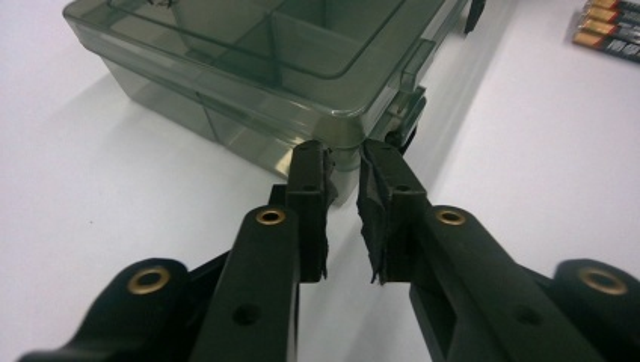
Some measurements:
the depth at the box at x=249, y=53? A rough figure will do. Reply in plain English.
The distance between the lens and the box at x=249, y=53 is 4 inches.
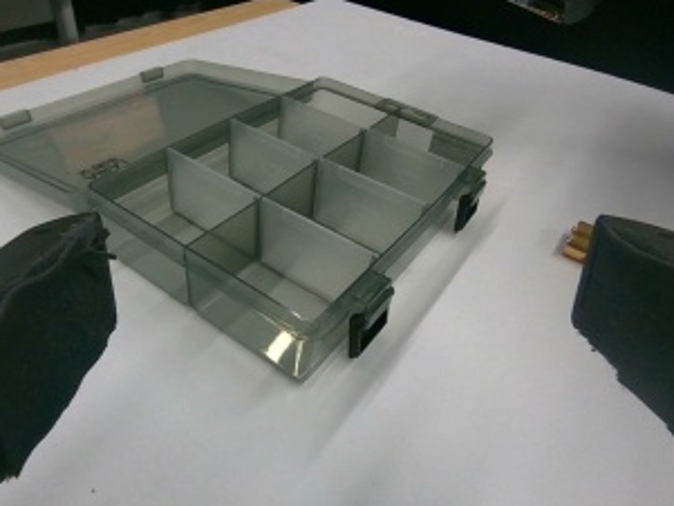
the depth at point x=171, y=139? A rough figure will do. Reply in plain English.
The distance between the lens and point x=171, y=139 is 13 inches.
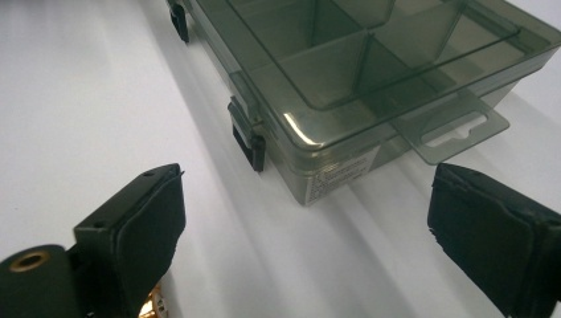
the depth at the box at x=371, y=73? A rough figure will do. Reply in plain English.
The distance between the lens and the box at x=371, y=73 is 5 inches.
